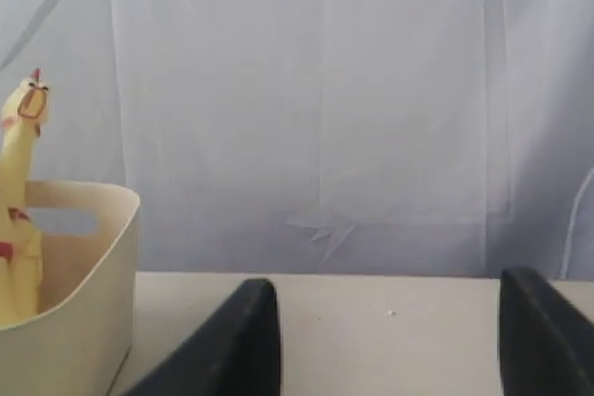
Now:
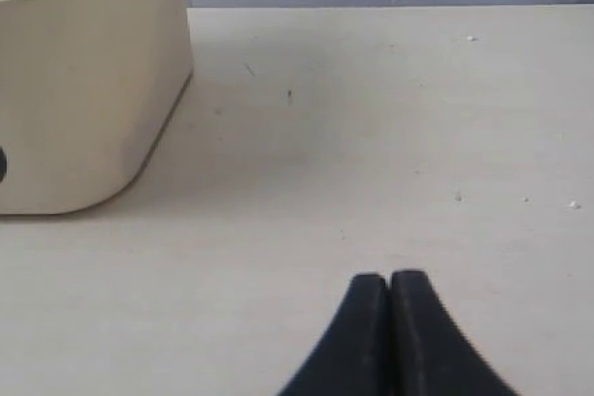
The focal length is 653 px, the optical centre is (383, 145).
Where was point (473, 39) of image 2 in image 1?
[392, 314]
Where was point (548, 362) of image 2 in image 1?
out of view
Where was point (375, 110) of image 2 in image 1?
[300, 394]
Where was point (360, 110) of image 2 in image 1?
[287, 394]
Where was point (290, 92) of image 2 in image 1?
hidden
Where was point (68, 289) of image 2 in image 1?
out of view
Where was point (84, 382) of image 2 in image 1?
out of view
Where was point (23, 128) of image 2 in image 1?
out of view
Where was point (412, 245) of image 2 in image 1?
out of view
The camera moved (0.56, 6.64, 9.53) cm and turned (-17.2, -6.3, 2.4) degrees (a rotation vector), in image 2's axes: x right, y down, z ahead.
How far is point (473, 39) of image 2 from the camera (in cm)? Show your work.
Match in image 1: (392, 314)
Lens distortion: small
With the camera's turn undone = (392, 314) rotated by (17.2, 6.3, -2.4) degrees = (466, 113)
Disparity in y = 113 - 39 = 74 px
Pixels from centre = 113 - 145 = -32 px
Depth = (focal length * move down - pixels from centre * move ahead) / disparity = (653 * 6.64 - (-32) * 9.53) / 74 = (4335.92 - (-304.96)) / 74 = 4640.88 / 74 = 62.7 cm
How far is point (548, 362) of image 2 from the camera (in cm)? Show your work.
Match in image 1: out of view, so can't triangulate
Depth ≈ 32.4 cm
